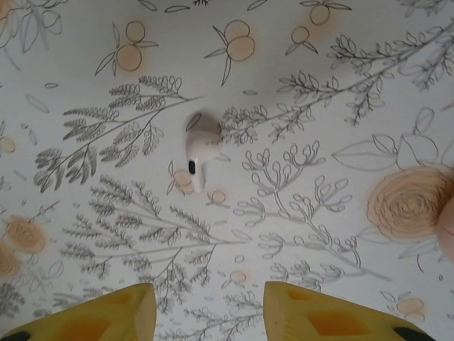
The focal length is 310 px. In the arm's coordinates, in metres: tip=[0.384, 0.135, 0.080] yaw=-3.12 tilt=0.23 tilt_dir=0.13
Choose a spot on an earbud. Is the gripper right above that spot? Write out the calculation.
Earbud: at (204, 144)
Where the gripper would land: (237, 192)
Error right in the image ≈ -0.013 m
Error up in the image ≈ 0.029 m
Image right, in the arm's axes = (cos(yaw), sin(yaw)) = (cos(-3.12), sin(-3.12)) = (-1.000, -0.022)
Image up, in the arm's axes = (-sin(yaw), cos(yaw)) = (0.022, -1.000)
Move = error right * image right + error up * image up = -0.013 * (-1.000, -0.022) + 0.029 * (0.022, -1.000) = (0.014, -0.029) m
New position = tip + move = (0.384, 0.135) + (0.014, -0.029) = (0.398, 0.106) m
Distance to move = sqrt(0.014^2 + (-0.029)^2) = 0.032 m
Lined up (within 0.02 m)? 0.032 >= 0.02, so no
